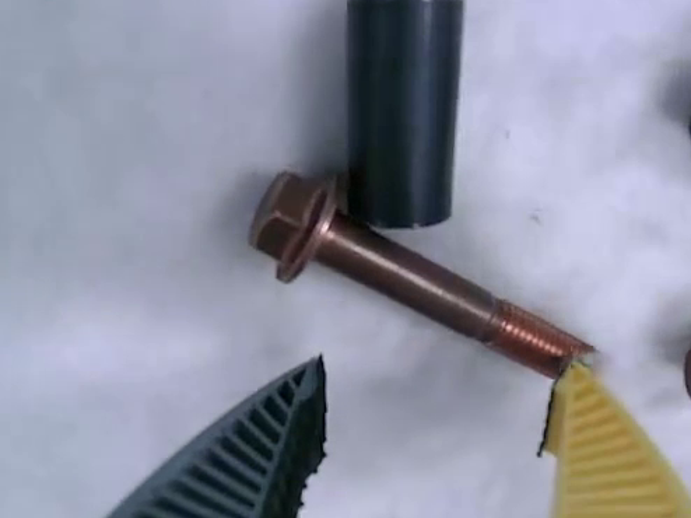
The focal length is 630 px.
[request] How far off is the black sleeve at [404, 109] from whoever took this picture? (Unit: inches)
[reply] 4.0 inches
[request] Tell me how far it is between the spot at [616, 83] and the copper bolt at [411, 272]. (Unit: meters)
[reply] 0.050 meters
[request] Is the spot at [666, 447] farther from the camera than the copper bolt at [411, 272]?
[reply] yes
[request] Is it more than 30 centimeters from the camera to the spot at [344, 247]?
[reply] no
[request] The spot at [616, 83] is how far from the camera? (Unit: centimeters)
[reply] 11.4 centimeters
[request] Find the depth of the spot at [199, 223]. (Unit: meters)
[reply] 0.123 meters
